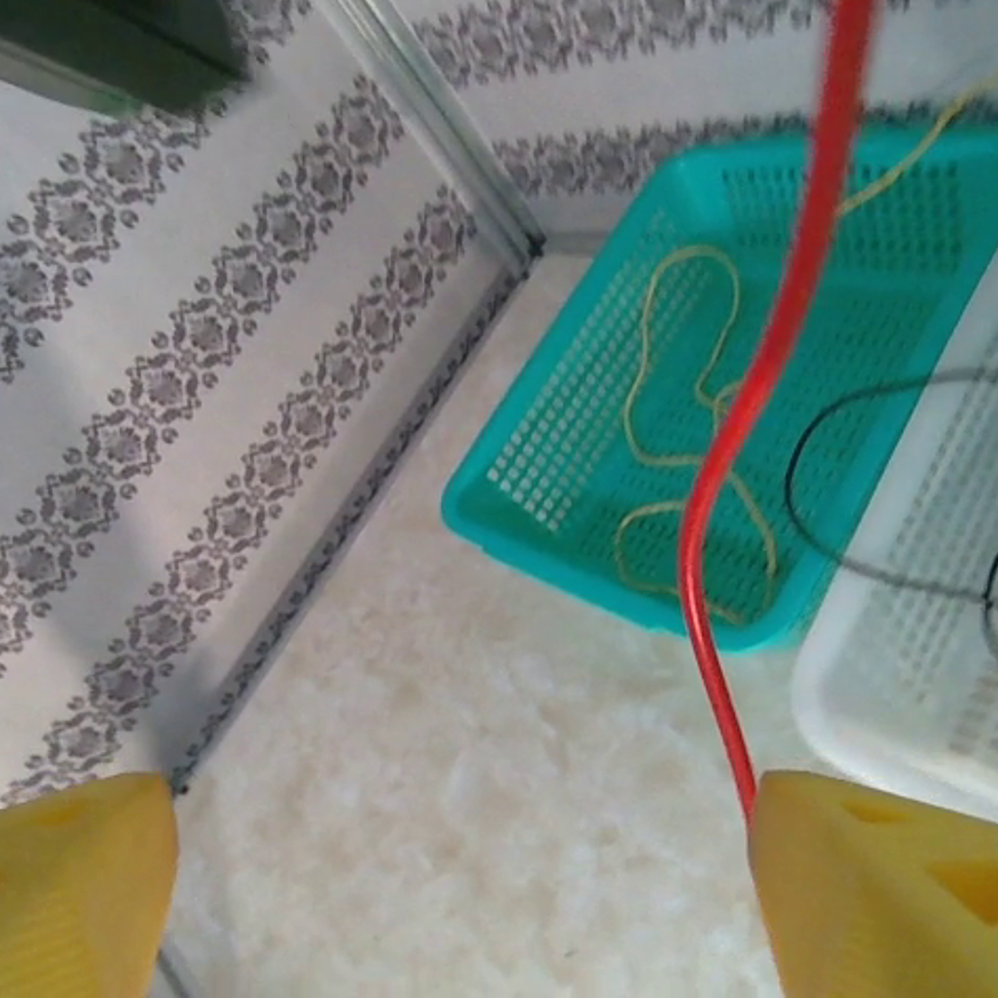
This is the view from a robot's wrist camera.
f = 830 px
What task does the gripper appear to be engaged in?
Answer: Handling or sorting cables
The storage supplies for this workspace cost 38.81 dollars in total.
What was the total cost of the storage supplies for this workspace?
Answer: The storage supplies cost 38.81 dollars in total.
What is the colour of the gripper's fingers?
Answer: Yellow
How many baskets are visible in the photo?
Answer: Two
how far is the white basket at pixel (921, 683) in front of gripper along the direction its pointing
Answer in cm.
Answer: Only counting the approach direction, the white basket at pixel (921, 683) is forward of the fingertip plane by 26.7 centimeters.
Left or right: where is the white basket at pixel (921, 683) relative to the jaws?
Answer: The white basket at pixel (921, 683) lies to the gripper's right.
